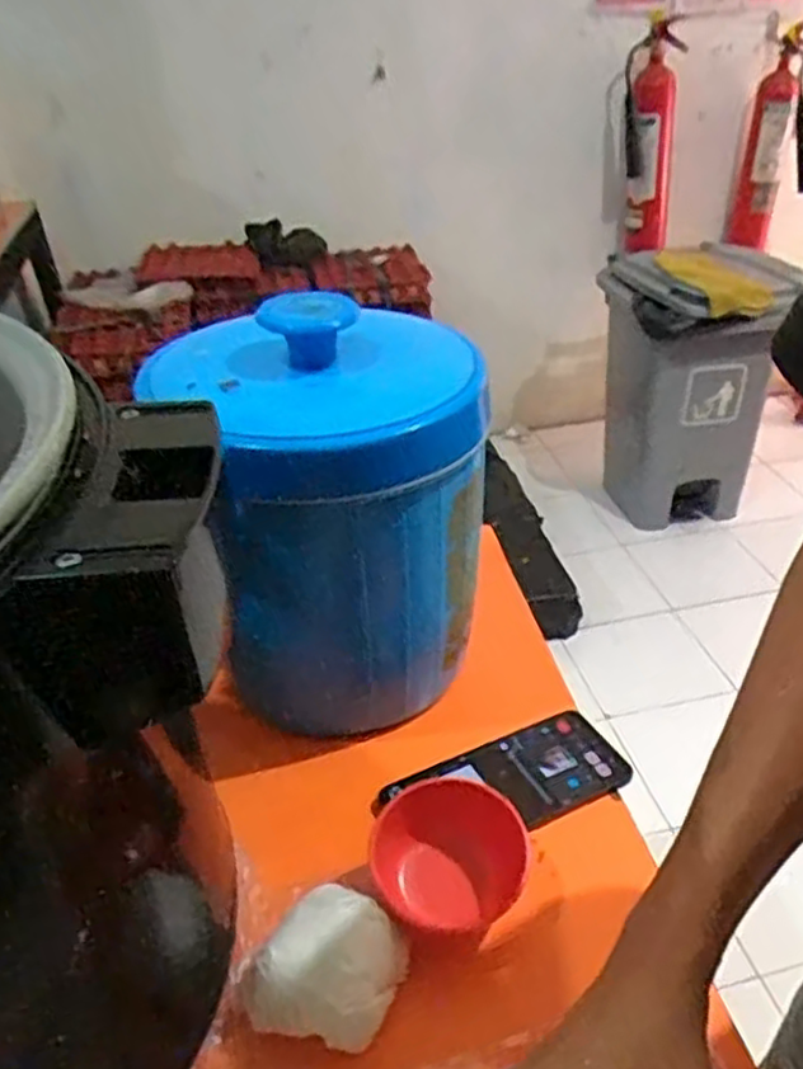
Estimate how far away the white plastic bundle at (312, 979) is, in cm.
45.8
